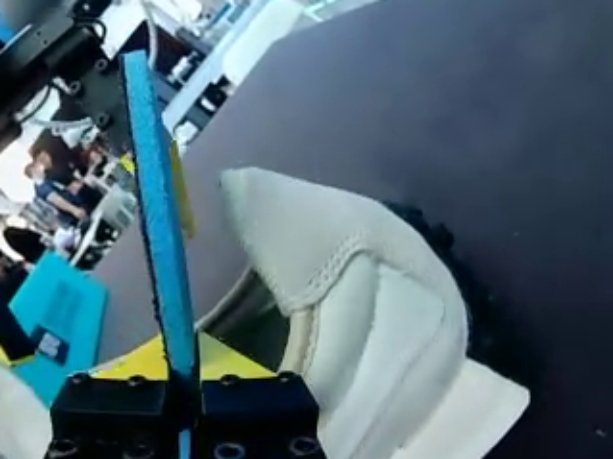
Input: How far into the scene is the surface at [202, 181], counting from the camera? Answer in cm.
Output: Roughly 65.2 cm.
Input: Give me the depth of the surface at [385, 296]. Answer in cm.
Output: Roughly 10.0 cm.
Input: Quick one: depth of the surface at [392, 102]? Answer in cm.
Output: Roughly 32.7 cm.
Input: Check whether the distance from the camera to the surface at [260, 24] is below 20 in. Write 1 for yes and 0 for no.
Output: 0
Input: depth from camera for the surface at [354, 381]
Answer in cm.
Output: Roughly 9.8 cm.
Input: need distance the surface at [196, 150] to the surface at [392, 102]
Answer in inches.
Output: Roughly 23.2 in.
